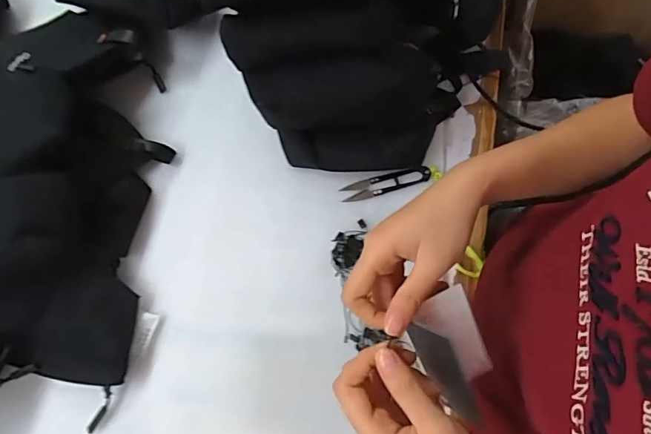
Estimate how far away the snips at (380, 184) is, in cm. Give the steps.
Edges: (343, 199), (433, 173)
Physical span ≈ 10.5 cm
Apparent span = √((433 − 343)² + (199 − 173)²) = 94 px
Focal length ≈ 460 px
Depth = focal length × physical span ÷ apparent span = 460 × 10.5 ÷ 94 = 51.4 cm
